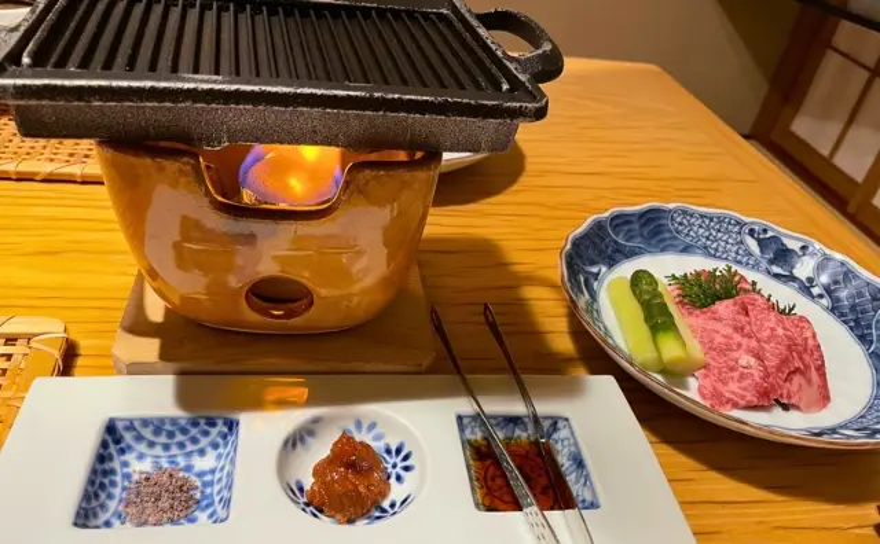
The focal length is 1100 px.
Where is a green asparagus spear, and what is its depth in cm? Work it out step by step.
Position in the image: (659, 319)
Opposite edges: (637, 271), (679, 366)
Size in the image = √((679 - 637)² + (366 - 271)²) = 104 px
True size ≈ 5.1 cm
Distance = focal length · true size / size in the image = 1100 · 5.1 / 104 = 53.9 cm
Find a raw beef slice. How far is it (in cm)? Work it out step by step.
Position in the image: (758, 356)
Opposite edges: (688, 323), (829, 392)
Size in the image = √((829 - 688)² + (392 - 323)²) = 157 px
True size ≈ 7.5 cm
Distance = focal length · true size / size in the image = 1100 · 7.5 / 157 = 52.5 cm
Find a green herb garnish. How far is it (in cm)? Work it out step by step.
Position in the image: (718, 289)
Opposite edges: (666, 278), (794, 305)
Size in the image = √((794 - 666)² + (305 - 278)²) = 131 px
True size ≈ 6.9 cm
Distance = focal length · true size / size in the image = 1100 · 6.9 / 131 = 57.9 cm
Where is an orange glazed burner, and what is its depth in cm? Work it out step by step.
Position in the image: (271, 230)
Opposite edges: (117, 216), (420, 238)
Size in the image = √((420 - 117)² + (238 - 216)²) = 304 px
True size ≈ 12.9 cm
Distance = focal length · true size / size in the image = 1100 · 12.9 / 304 = 46.7 cm
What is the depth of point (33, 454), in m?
0.434
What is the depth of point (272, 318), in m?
0.492
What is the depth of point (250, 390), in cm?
47.8
